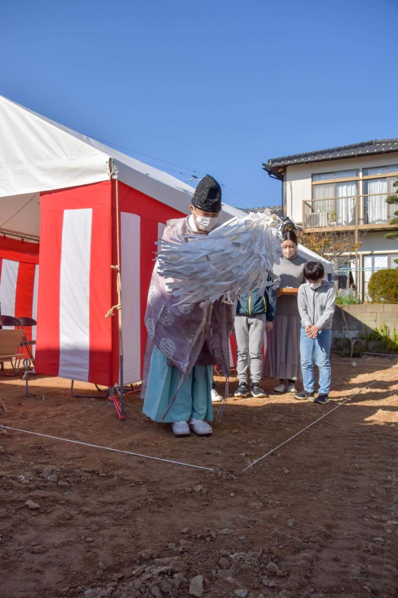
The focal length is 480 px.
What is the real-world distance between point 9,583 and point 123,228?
10.4ft

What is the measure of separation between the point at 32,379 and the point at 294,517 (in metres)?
4.55

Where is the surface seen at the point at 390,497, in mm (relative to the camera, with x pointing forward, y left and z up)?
(2301, -911, -939)

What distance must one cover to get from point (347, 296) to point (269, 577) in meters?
11.9

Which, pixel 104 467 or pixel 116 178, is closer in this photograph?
pixel 104 467

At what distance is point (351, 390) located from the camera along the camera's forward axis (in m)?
5.50

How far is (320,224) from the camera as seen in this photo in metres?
16.2

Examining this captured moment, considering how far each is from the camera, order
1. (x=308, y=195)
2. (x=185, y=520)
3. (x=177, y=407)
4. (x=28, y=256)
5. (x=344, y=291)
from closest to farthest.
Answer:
(x=185, y=520), (x=177, y=407), (x=28, y=256), (x=344, y=291), (x=308, y=195)

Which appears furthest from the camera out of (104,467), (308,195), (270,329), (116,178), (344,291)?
(308,195)

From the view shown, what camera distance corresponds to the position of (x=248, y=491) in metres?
2.34

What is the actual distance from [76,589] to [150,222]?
141 inches

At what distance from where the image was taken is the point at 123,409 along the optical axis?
3.79 meters

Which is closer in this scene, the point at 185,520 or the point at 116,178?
the point at 185,520

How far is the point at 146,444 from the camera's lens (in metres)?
3.06

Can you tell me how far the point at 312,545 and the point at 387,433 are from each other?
203cm

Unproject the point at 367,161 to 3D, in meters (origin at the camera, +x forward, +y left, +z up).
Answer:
(15.90, -5.54, 4.51)

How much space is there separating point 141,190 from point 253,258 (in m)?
2.07

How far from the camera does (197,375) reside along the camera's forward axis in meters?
3.35

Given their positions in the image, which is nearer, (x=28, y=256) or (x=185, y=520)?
(x=185, y=520)

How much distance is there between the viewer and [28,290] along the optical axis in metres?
7.65

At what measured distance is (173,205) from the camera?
4871 millimetres

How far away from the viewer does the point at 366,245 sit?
629 inches

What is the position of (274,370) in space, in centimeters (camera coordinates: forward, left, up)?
(515, -81, -75)
